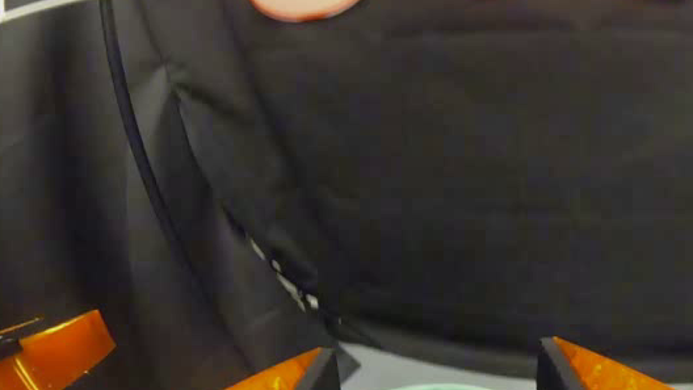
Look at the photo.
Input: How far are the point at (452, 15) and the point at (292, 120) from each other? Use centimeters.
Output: 41.9
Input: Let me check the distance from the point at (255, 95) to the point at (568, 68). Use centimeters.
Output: 64.6
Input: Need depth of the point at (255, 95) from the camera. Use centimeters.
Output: 90.3
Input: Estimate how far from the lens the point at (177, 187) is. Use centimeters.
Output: 100.4
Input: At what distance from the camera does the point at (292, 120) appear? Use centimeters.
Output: 87.7
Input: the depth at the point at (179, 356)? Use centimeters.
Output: 94.7
